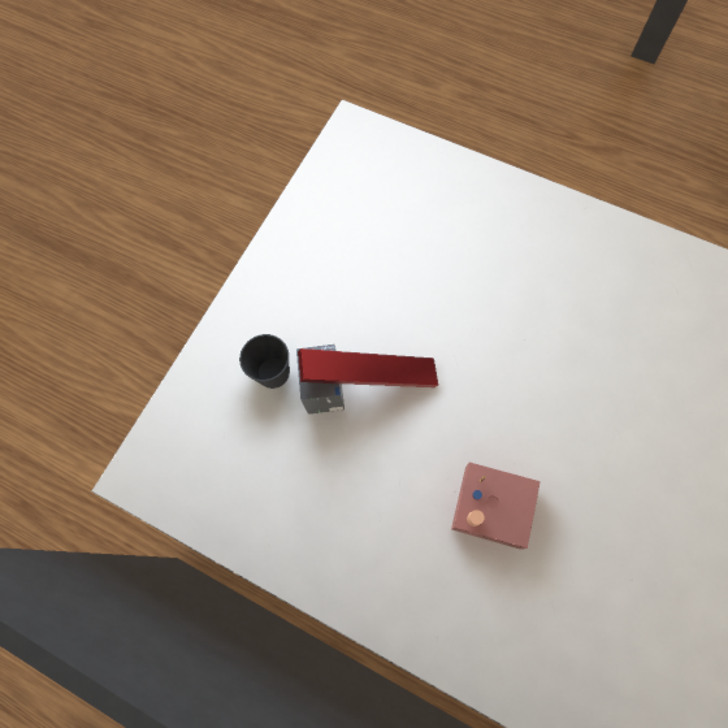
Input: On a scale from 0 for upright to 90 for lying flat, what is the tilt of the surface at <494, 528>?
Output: 90°.
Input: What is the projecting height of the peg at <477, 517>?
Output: 36 millimeters.
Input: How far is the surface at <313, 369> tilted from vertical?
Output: 60°.
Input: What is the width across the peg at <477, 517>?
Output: 22 millimeters.
